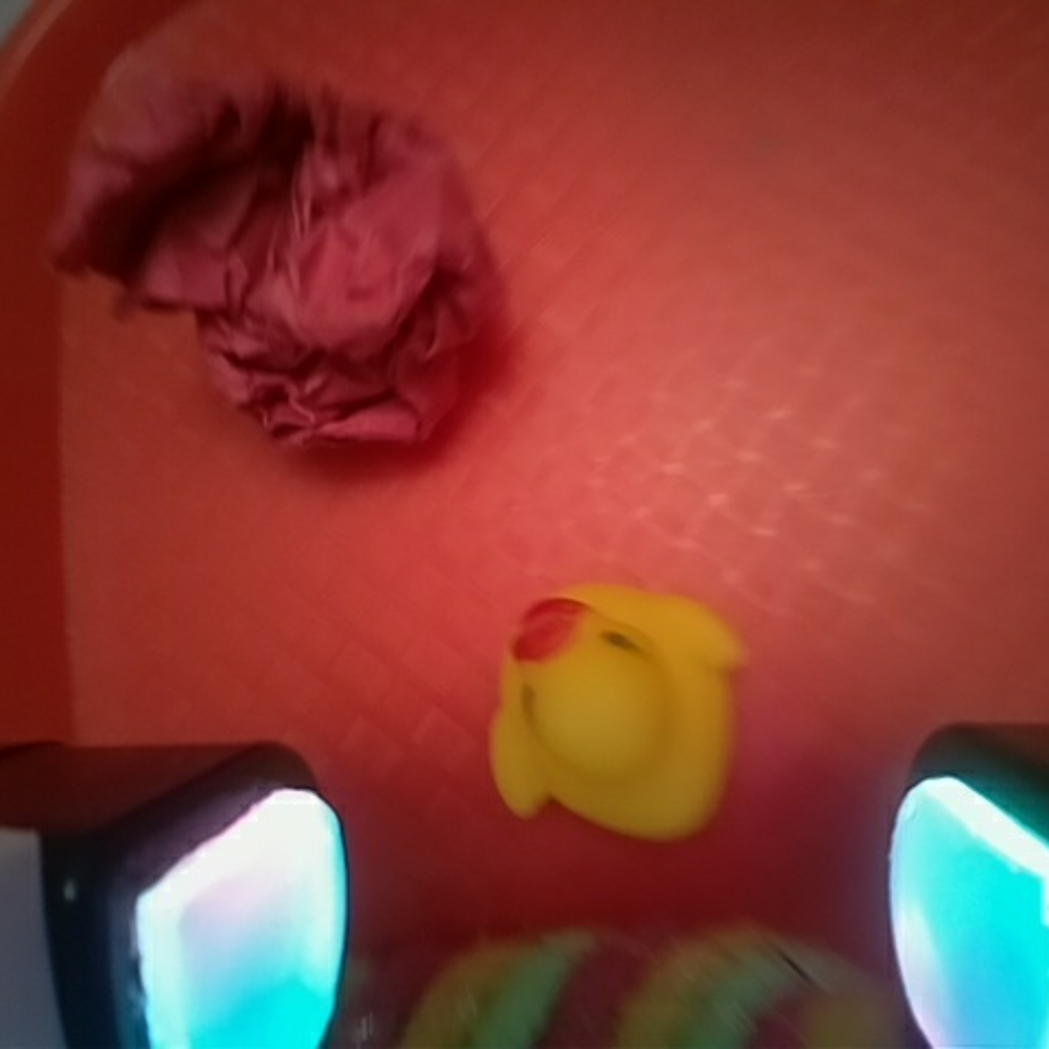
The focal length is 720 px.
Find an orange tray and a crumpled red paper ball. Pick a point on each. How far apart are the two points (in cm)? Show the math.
Orange tray: at (975, 328), depth: about 11.4 cm
Crumpled red paper ball: at (287, 252), depth: about 9.2 cm
Difference across the image: about 10.2 cm
Depth difference = 11.4 - 9.2 = 2.2 cm
Total distance = sqrt(difference across the image^2 + depth difference^2) = sqrt(10.2^2 + 2.2^2) = 10.4 cm
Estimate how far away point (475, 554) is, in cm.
11.6
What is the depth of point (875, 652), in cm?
10.9
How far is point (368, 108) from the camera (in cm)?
10.0
